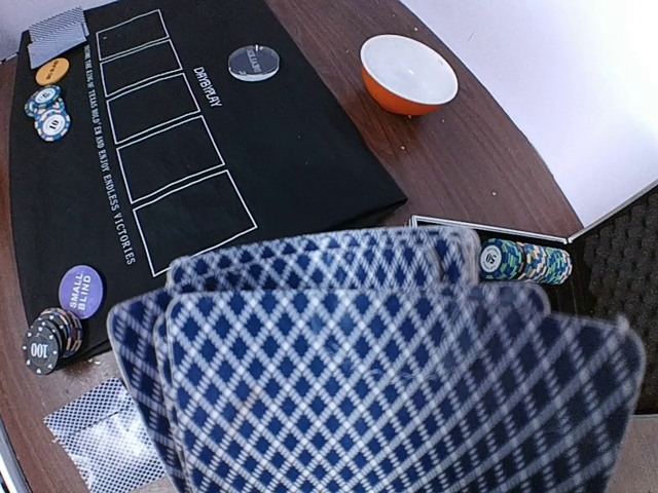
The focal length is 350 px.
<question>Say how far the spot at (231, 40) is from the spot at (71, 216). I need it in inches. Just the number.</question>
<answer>11.1</answer>
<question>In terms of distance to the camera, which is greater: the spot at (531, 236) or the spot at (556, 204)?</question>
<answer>spot at (556, 204)</answer>
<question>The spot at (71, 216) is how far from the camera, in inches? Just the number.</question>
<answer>10.2</answer>
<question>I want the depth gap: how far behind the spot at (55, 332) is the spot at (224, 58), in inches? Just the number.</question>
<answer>6.4</answer>
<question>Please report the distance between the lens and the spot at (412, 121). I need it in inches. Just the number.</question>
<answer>15.4</answer>
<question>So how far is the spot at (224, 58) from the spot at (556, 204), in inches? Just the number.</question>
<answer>18.4</answer>
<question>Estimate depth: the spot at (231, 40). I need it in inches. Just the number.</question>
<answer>14.8</answer>
